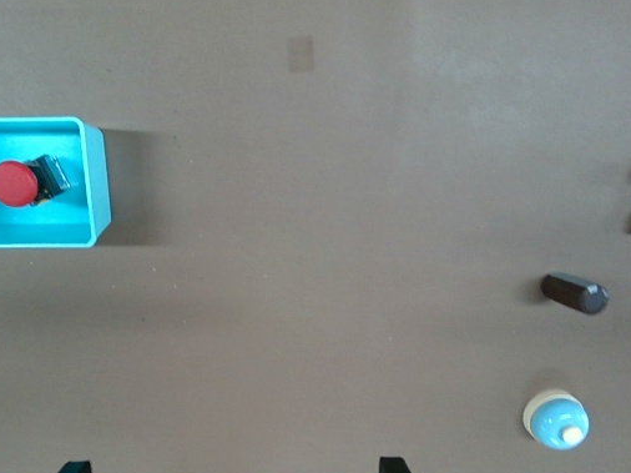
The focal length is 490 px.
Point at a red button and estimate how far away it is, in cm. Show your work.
Pixel: (11, 181)
Endpoints: (14, 161), (14, 206)
Apparent size = 206 − 161 = 45 px
Physical size ≈ 3.7 cm
Distance = focal length × physical size ÷ apparent size = 490 × 3.7 ÷ 45 = 40.3 cm
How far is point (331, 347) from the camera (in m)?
0.53
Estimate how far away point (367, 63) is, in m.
0.44
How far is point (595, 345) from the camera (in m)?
0.53
